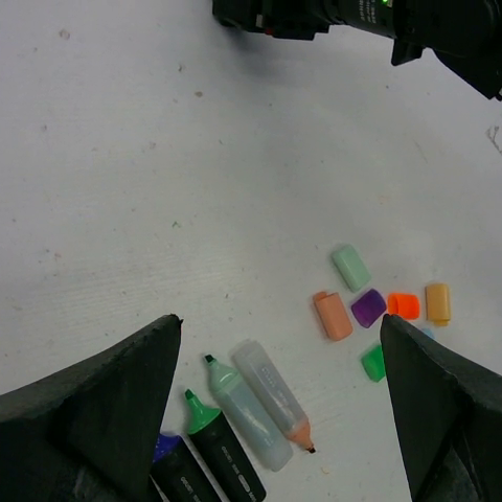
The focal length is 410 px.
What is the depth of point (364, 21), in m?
0.279
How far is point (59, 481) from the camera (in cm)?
7.1
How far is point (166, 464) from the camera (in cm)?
26.5
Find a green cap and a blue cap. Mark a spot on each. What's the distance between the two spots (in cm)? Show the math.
Green cap: pixel (372, 360), depth ~ 37.7 cm
Blue cap: pixel (166, 443), depth ~ 27.0 cm
Gap across the image ~ 15.7 cm
Depth gap = 37.7 - 27.0 = 10.7 cm
Straight-line distance = sqrt(gap across the image**2 + depth gap**2) = sqrt(15.7**2 + 10.7**2) = 19.0 cm
